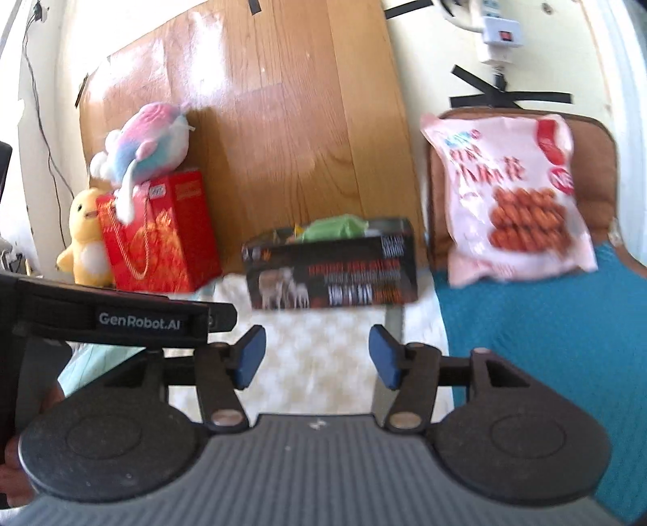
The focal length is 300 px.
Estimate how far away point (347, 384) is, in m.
0.218
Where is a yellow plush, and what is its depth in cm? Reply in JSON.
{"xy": [84, 258], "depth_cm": 49.3}
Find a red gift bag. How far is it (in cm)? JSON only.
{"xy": [167, 251], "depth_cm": 45.6}
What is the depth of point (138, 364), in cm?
7.6
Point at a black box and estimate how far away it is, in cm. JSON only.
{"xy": [371, 269], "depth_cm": 34.5}
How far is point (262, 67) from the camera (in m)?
0.431
